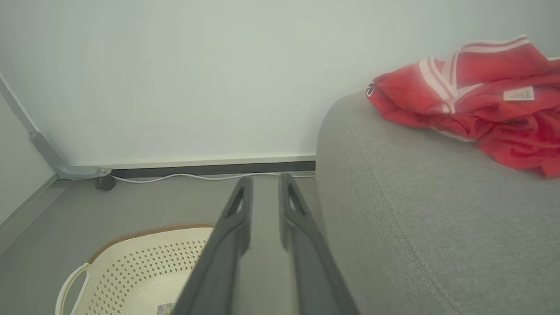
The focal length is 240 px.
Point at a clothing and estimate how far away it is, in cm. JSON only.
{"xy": [484, 93], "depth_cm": 24.8}
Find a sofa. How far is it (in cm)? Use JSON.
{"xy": [436, 232], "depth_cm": 22.3}
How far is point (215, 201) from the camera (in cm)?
79.0
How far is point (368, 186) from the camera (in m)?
0.313
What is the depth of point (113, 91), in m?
0.733
